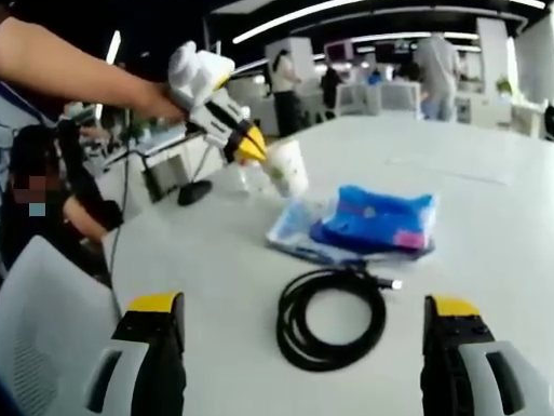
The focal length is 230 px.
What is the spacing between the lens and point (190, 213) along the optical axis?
465 mm

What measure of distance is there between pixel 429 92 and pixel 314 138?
6.783 feet

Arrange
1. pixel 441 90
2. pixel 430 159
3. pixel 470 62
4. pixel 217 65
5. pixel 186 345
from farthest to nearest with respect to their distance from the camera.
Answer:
1. pixel 470 62
2. pixel 441 90
3. pixel 430 159
4. pixel 217 65
5. pixel 186 345

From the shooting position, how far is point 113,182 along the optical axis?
1.40 metres

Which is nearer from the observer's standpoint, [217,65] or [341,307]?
[341,307]

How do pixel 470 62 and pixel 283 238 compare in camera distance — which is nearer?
pixel 283 238

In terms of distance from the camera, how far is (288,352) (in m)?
0.17

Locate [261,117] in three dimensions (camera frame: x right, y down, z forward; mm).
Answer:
(-338, -1862, 4462)

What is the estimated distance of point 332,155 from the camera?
598 mm

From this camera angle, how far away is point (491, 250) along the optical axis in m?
0.19

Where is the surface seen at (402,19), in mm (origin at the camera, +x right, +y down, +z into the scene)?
(2708, -4245, 3247)

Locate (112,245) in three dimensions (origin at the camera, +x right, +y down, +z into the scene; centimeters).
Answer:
(-36.6, 8.8, 40.7)

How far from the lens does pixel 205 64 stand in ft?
0.73

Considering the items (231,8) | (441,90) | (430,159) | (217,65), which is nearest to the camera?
(217,65)

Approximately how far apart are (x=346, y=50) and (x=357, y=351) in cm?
361.7

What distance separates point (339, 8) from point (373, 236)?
5714 mm

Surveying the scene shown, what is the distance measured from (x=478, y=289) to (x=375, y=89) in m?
2.34

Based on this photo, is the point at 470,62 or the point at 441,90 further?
the point at 470,62

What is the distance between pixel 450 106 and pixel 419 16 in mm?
3603

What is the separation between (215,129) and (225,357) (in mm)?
275

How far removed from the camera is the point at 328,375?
0.15 m

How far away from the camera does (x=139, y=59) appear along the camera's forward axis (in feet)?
11.08

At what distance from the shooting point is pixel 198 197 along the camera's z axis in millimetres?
511
